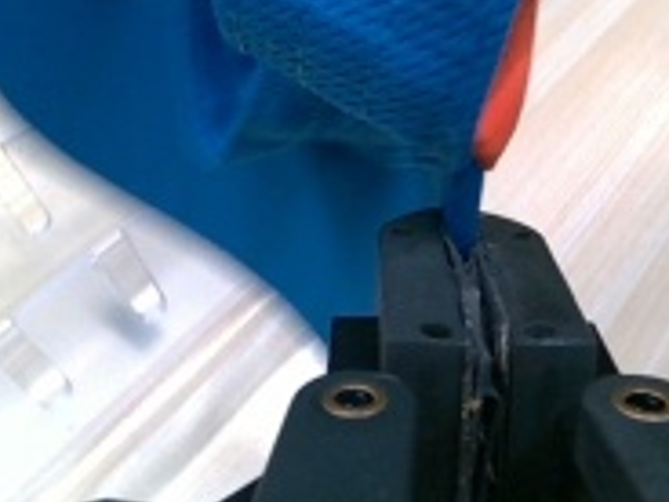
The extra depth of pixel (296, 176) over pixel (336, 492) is 10.4 cm.
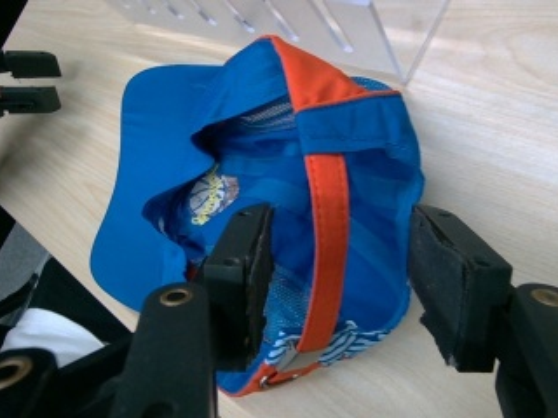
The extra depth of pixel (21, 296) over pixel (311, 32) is 133.3 cm.
